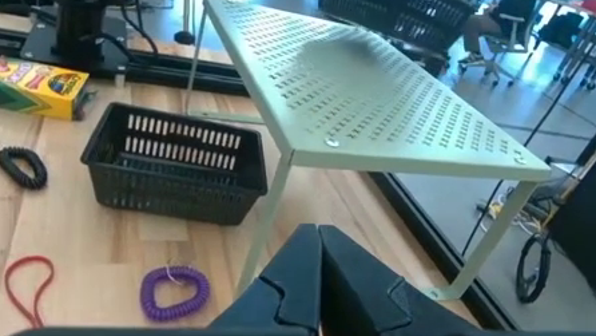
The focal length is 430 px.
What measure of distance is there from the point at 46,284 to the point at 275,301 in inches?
11.58

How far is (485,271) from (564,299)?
0.374 metres

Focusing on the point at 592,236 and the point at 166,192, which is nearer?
the point at 166,192

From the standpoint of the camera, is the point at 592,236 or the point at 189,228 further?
the point at 592,236

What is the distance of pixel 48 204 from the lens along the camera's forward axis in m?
0.358

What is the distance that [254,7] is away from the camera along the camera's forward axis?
0.508m

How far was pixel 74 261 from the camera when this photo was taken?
319 millimetres

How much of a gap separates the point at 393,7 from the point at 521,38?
433.0cm

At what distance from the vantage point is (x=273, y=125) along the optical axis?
0.912 feet

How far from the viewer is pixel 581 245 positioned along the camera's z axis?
2.158 metres

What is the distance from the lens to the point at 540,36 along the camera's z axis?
13.545ft

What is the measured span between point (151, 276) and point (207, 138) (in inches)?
6.74

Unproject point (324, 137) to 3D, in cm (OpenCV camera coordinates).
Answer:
(1.6, -1.9, 27.5)

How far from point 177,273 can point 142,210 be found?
3.22 inches

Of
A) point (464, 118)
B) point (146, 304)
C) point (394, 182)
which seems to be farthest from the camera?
point (394, 182)

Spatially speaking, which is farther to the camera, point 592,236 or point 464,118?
point 592,236

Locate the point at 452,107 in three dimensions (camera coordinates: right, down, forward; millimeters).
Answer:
(143, -56, 406)

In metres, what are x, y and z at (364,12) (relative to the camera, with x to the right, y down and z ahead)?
(0.067, -0.157, 0.441)

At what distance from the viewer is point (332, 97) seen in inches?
13.37

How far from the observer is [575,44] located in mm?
3956

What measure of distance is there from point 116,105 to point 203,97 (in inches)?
8.30

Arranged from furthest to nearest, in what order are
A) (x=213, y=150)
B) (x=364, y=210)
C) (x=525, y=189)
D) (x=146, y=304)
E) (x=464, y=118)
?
1. (x=364, y=210)
2. (x=213, y=150)
3. (x=464, y=118)
4. (x=525, y=189)
5. (x=146, y=304)

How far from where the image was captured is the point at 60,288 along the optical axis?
297 mm
